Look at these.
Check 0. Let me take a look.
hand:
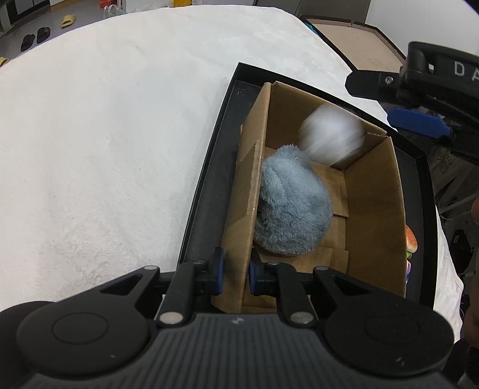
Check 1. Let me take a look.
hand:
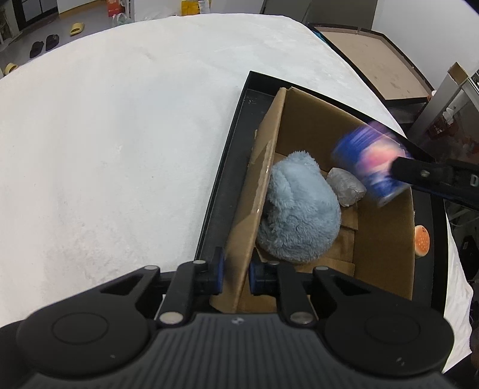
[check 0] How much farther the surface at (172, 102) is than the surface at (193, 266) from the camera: 17.9 centimeters.
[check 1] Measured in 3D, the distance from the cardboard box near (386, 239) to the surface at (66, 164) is 37.5 centimeters.
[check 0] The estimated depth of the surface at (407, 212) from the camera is 30.2 centimeters.
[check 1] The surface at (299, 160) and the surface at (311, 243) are 7.5 centimeters apart.
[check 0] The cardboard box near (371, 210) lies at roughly 21.2 centimeters from the camera.
